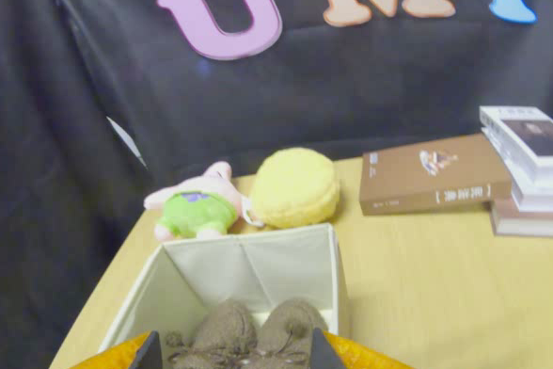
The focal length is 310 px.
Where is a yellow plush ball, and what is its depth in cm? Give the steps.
Pixel: (293, 196)
Opposite edges: (253, 187), (339, 187)
Span in pixels = 339 - 253 = 86 px
True span ≈ 14.5 cm
Distance = focal length * true span / span in pixels = 310 * 14.5 / 86 = 52.3 cm
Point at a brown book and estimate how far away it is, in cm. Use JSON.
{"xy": [440, 174], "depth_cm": 44.5}
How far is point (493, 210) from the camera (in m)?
0.38
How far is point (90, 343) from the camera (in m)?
0.49
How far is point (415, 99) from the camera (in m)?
0.65
